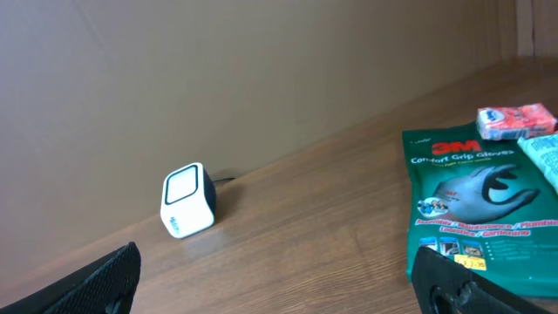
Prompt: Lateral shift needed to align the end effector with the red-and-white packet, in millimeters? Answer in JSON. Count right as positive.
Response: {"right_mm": 318}

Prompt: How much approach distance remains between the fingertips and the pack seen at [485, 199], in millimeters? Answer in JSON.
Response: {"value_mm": 183}

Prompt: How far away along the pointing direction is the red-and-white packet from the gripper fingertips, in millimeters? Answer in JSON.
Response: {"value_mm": 275}

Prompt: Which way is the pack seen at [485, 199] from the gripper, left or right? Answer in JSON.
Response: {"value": "right"}

